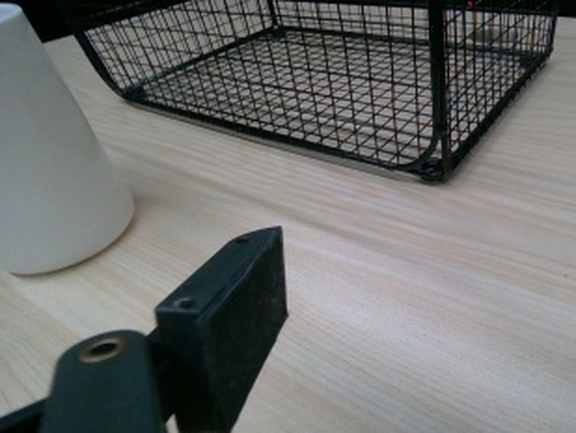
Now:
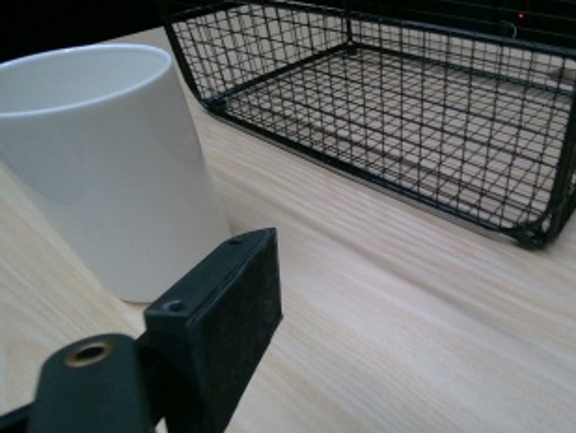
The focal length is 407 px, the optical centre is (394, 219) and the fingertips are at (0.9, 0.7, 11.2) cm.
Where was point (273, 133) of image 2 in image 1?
[188, 111]
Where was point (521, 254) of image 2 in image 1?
[422, 189]
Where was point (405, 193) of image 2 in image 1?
[312, 147]
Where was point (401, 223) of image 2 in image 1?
[309, 175]
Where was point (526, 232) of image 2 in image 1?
[426, 168]
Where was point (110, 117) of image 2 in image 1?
out of view
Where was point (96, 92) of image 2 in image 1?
out of view
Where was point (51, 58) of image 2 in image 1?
out of view
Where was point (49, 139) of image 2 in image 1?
out of view
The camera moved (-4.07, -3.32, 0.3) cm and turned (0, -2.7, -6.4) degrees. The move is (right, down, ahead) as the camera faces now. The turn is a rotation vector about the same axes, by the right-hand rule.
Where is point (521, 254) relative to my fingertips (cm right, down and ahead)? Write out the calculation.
Match in image 1: (422, 189)
Lens distortion: small
Without the rotation = (422, 189) rotated by (0, 2.7, 6.4) degrees = (444, 193)
Parallax in x = 444 - 521 = -77 px
Pixels from centre = 444 - 394 = 50 px
Depth = (focal length * move right - pixels from centre * move ahead) / parallax = (407 * (-4.07) - 50 * 0.3) / (-77) = (-1656.49 - 15) / (-77) = -1671.49 / (-77) = 21.7 cm
Right of the camera = (x - centre x) * depth / focal length = (521 - 394) * 21.7 / 407 = 6.8 cm
Down from the camera = (y - centre y) * depth / focal length = (254 - 219) * 21.7 / 407 = 1.9 cm
From the fingertips = (right, down, depth) - fingertips = (6.8, 1.9, 21.7) - (0.9, 0.7, 11.2) = (5.9, 1.2, 10.5) cm
Between the fingers? no
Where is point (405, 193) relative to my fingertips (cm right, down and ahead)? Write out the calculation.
Match in image 1: (312, 147)
Lens distortion: small
Without the rotation = (312, 147) rotated by (0, 2.7, 6.4) degrees = (340, 140)
Parallax in x = 340 - 405 = -65 px
Pixels from centre = 340 - 394 = -54 px
Depth = (focal length * move right - pixels from centre * move ahead) / parallax = (407 * (-4.07) - (-54) * 0.3) / (-65) = (-1656.49 - (-16.2)) / (-65) = -1640.29 / (-65) = 25.2 cm
Right of the camera = (x - centre x) * depth / focal length = (405 - 394) * 25.2 / 407 = 0.7 cm
Down from the camera = (y - centre y) * depth / focal length = (193 - 219) * 25.2 / 407 = -1.6 cm
From the fingertips = (right, down, depth) - fingertips = (0.7, -1.6, 25.2) - (0.9, 0.7, 11.2) = (-0.2, -2.3, 14.0) cm
Between the fingers? no
